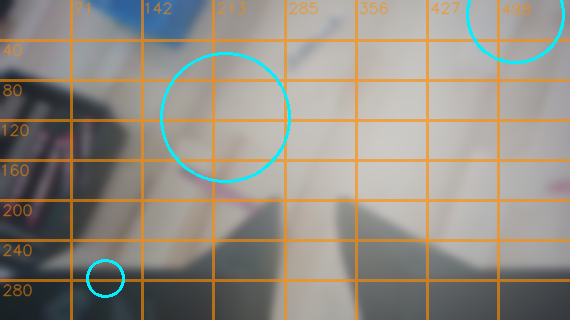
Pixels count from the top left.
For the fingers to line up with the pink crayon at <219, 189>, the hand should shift 7.7 cm to the left.
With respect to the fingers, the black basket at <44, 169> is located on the left.
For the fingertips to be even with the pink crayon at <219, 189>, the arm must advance 16.0 cm.
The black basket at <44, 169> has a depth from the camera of 29.6 cm.
